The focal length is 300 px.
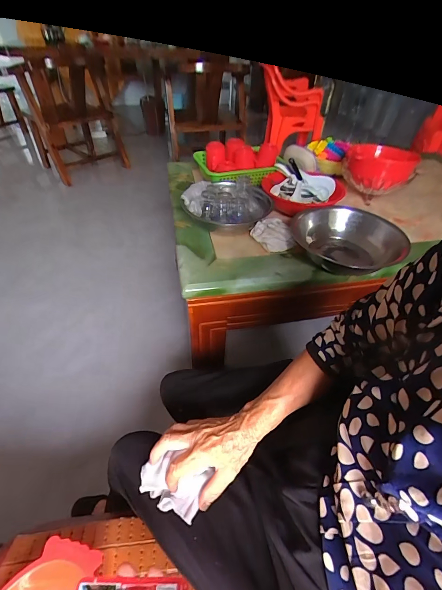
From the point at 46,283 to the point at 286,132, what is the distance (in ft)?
6.56

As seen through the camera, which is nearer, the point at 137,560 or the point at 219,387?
the point at 137,560

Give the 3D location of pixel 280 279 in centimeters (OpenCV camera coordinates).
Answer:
(14.5, -3.8, 72.9)

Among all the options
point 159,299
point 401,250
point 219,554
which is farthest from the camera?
point 159,299

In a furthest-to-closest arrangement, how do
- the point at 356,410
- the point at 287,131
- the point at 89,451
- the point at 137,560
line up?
1. the point at 287,131
2. the point at 89,451
3. the point at 137,560
4. the point at 356,410

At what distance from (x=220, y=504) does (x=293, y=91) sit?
280.7cm

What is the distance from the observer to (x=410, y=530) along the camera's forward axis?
0.22m

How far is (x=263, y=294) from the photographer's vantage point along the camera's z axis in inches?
29.24

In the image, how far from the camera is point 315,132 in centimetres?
251.0

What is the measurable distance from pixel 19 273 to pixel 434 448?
1626mm

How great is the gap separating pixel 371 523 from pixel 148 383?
863 mm

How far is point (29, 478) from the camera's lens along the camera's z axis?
33.76 inches

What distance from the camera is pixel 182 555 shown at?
15.01 inches

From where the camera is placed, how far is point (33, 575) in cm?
34.2

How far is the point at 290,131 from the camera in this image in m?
2.39

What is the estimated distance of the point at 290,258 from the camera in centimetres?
78.6

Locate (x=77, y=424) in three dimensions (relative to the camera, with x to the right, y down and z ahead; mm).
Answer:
(-451, 405, 945)

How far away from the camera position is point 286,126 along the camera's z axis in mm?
2308

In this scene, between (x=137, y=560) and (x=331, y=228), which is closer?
(x=137, y=560)

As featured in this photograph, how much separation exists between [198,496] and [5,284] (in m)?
1.43

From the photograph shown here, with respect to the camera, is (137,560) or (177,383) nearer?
(137,560)

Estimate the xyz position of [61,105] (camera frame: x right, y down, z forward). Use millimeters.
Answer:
(-1127, -1340, 2131)

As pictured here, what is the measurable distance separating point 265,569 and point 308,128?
2.79m
